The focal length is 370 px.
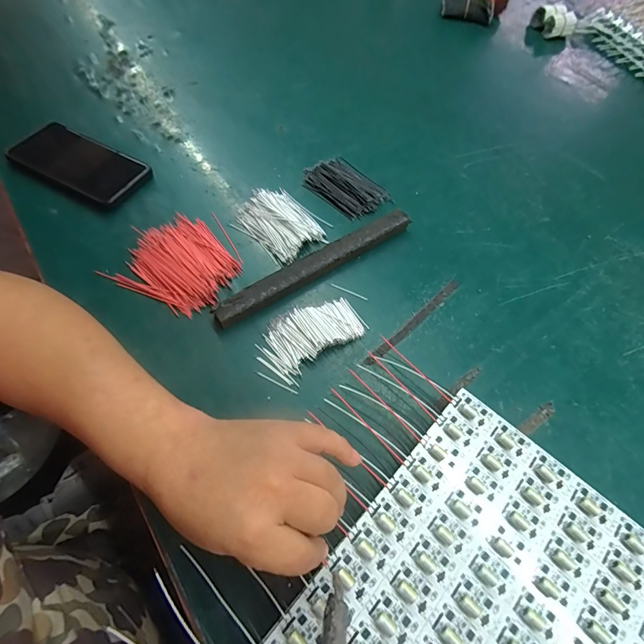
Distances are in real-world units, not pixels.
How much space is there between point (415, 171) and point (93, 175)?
401 millimetres

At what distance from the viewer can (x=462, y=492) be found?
28.4 centimetres

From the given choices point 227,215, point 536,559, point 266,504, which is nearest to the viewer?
point 266,504

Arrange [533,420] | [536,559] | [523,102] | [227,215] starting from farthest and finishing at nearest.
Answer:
[523,102], [227,215], [533,420], [536,559]

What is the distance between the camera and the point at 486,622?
0.245 meters

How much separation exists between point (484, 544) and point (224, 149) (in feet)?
1.681

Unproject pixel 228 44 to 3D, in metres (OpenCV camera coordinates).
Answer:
(-0.154, -0.454, 0.611)

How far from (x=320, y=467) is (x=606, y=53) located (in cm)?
92.7

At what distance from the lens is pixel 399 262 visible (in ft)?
1.359

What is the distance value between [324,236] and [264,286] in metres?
0.104

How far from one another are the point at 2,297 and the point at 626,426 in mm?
529

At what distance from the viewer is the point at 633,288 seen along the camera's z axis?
1.377 ft

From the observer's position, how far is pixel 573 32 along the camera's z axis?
2.395ft

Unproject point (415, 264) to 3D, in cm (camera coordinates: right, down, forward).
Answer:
(10.4, -6.4, 41.5)

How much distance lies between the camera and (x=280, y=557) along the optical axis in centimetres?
20.9

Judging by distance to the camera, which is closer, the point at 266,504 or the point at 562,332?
the point at 266,504

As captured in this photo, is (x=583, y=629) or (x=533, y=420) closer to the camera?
(x=583, y=629)

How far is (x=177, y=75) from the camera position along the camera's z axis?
573 mm

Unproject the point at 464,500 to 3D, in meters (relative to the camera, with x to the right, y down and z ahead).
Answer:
(0.108, 0.135, 0.282)

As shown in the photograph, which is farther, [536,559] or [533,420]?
[533,420]

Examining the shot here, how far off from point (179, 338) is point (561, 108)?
0.675m

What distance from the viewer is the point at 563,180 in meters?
0.509

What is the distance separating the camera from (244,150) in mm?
497
